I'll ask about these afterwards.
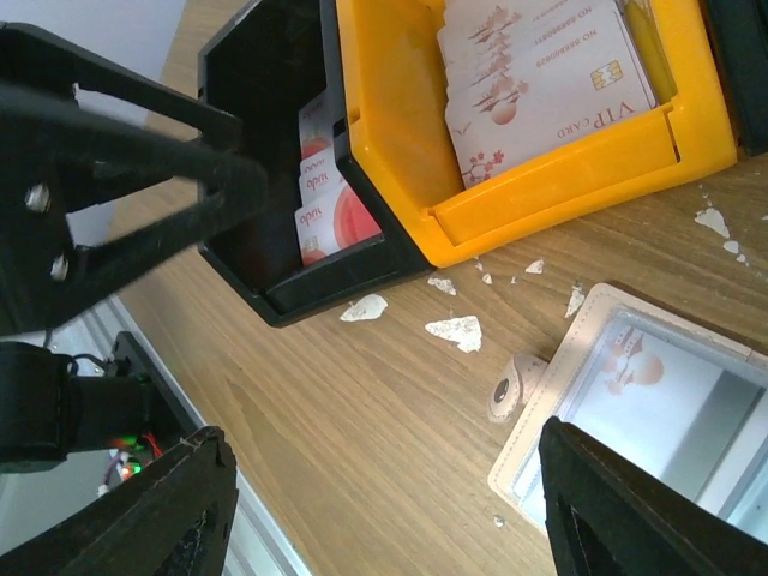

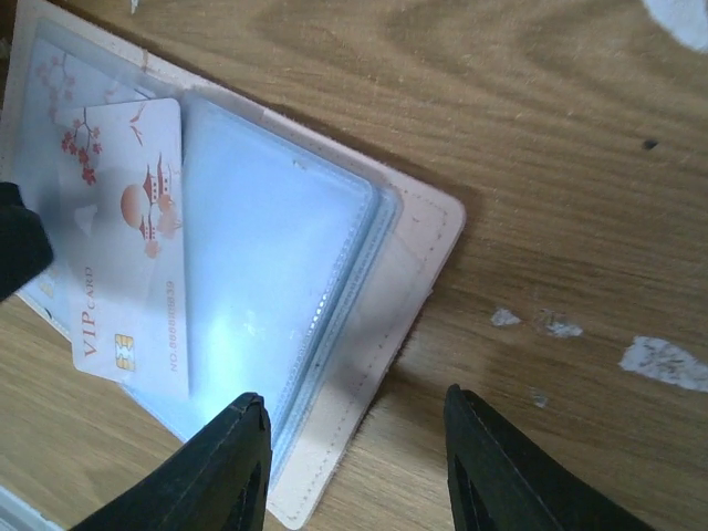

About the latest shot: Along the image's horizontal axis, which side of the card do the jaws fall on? right
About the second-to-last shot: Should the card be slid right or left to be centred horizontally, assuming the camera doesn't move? left
